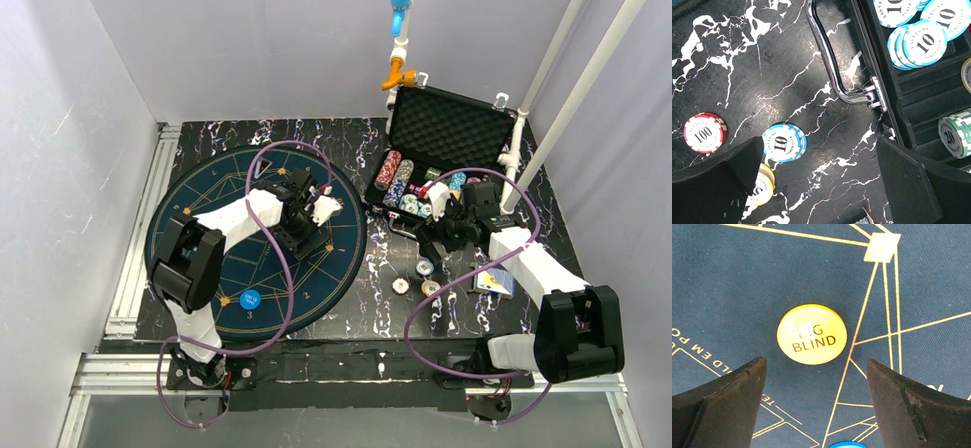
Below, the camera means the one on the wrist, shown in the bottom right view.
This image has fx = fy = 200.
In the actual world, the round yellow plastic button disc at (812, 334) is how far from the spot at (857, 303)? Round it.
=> 4 cm
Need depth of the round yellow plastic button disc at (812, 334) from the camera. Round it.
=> 15 cm
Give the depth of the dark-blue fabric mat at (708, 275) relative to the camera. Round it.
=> 13 cm
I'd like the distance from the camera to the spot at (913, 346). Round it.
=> 16 cm
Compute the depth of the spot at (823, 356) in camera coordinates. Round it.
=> 16 cm
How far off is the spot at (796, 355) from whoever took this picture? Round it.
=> 16 cm
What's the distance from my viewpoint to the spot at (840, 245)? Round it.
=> 12 cm
